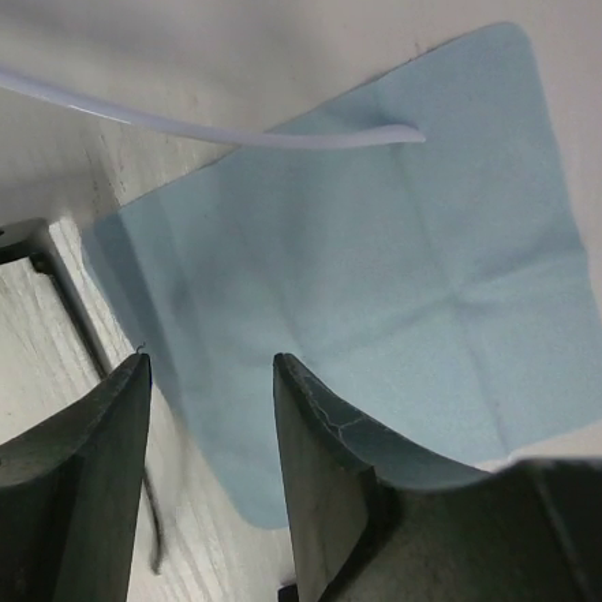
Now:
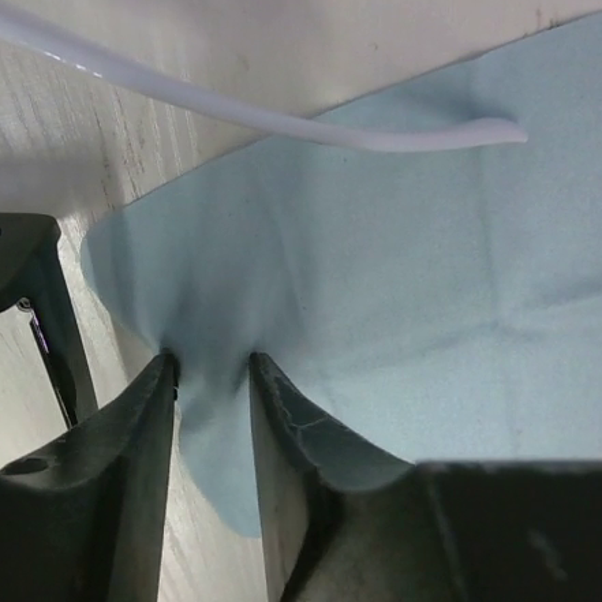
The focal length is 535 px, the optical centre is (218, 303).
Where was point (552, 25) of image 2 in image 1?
[429, 50]
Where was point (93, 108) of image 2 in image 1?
[82, 143]
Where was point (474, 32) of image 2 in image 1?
[368, 61]
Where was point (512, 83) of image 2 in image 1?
[407, 97]
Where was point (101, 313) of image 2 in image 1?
[99, 313]
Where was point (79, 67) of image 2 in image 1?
[70, 113]
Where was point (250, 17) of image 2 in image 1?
[194, 65]
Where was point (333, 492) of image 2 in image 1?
on the gripper
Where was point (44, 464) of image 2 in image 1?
on the gripper
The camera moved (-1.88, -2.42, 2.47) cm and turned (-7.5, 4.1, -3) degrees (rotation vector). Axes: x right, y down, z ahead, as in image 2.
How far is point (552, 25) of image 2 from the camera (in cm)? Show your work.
Same point in image 1: (429, 50)
Lens distortion: small
Corrected for the turn = (429, 50) rotated by (7.5, -4.1, 3) degrees = (415, -22)
Parallax in x = 415 - 552 = -137 px
Pixels from centre = 415 - 218 = 197 px
Depth = (focal length * move right - pixels from centre * move ahead) / parallax = (535 * (-1.88) - 197 * 2.47) / (-137) = (-1005.8 - 486.59) / (-137) = -1492.39 / (-137) = 10.9 cm
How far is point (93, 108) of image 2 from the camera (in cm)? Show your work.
Same point in image 1: (82, 143)
Lens distortion: small
Corrected for the turn = (82, 143) rotated by (7.5, -4.1, 3) degrees = (43, 50)
Parallax in y = 50 - 108 = -58 px
Pixels from centre = 50 - 303 = -253 px
Depth = (focal length * move down - pixels from centre * move ahead) / parallax = (535 * (-2.42) - (-253) * 2.47) / (-58) = (-1294.7 - (-624.91)) / (-58) = -669.79 / (-58) = 11.5 cm
